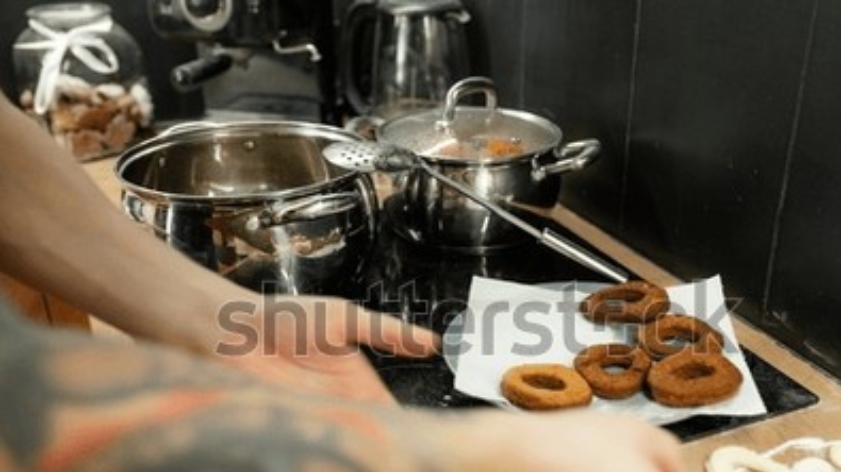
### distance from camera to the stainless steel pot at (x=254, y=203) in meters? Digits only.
1.20

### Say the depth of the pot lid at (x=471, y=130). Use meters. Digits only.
1.48

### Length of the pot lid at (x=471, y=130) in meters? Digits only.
0.20

